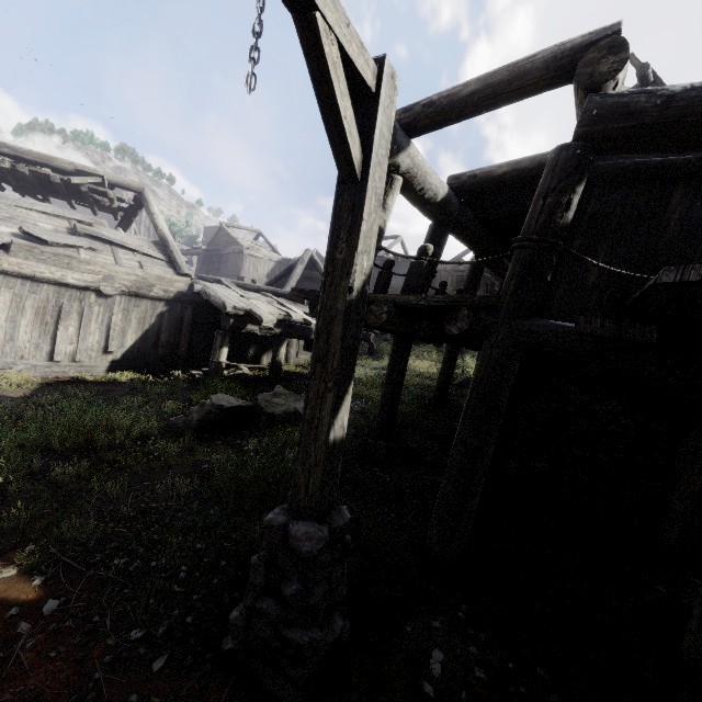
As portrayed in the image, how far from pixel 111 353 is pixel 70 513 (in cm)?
732

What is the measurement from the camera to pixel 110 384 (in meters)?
9.47

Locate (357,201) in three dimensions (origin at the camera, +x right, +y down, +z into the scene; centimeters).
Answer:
(5, -114, 268)

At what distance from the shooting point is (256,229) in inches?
1656

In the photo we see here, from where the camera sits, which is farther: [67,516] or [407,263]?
[407,263]

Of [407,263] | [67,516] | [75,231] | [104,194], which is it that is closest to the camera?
[67,516]

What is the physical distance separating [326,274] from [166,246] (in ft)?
38.5

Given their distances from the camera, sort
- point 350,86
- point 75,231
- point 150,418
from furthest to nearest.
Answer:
point 75,231
point 150,418
point 350,86

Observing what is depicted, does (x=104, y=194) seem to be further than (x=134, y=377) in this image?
Yes

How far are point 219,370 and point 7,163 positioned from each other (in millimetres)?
9007

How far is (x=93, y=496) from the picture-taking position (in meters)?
4.59

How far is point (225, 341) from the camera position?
35.1 feet

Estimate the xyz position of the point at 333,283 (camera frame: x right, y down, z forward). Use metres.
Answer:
(-0.13, -0.53, 2.75)

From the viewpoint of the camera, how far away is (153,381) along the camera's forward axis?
10195 mm

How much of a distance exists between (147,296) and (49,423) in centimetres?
568

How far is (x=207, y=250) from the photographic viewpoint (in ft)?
133

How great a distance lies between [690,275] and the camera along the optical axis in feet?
7.74

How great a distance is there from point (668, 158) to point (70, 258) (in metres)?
12.5

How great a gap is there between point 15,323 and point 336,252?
33.2 feet

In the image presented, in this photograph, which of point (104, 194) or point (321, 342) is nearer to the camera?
point (321, 342)

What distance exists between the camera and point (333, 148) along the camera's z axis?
254 cm

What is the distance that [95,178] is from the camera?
12.0 metres

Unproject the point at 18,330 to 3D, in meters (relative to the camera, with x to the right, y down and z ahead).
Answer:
(-8.29, -0.51, 8.74)
